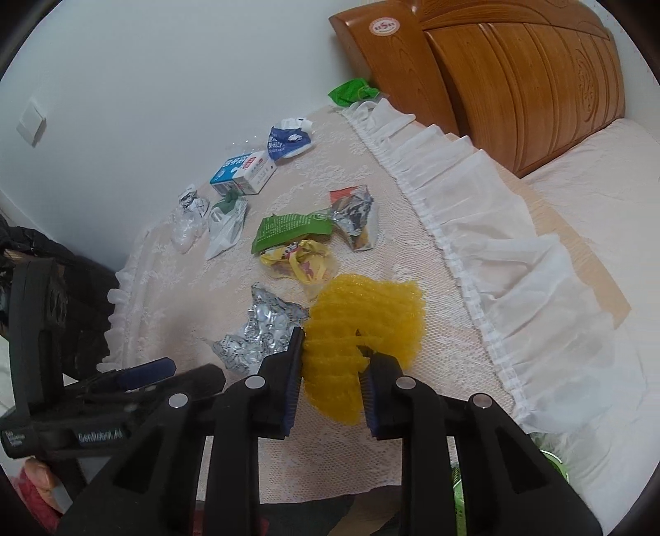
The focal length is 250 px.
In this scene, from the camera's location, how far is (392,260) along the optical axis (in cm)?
21.1

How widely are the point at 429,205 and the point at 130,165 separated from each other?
23.61 inches

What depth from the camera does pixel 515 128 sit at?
1.279 feet

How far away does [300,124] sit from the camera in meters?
0.33

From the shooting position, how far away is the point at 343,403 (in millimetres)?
99

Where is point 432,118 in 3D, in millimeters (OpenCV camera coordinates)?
(200, -296, 397)

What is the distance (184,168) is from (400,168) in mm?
470

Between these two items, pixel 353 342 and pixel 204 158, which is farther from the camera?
pixel 204 158

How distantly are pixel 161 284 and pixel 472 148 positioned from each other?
1.631 feet

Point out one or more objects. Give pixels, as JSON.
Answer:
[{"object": "yellow foam fruit net", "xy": [363, 322]}, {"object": "lace-covered round table", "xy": [413, 256]}, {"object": "wooden headboard", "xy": [516, 74]}]

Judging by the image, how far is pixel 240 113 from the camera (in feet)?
1.40

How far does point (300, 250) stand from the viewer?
221mm

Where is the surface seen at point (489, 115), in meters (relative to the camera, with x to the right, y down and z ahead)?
(0.322, -0.315, 0.364)

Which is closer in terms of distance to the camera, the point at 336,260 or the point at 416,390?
the point at 416,390

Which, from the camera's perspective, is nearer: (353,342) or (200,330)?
(353,342)

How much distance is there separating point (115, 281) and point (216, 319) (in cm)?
48.4

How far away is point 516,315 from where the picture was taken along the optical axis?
0.14m

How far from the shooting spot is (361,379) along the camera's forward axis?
0.09 metres
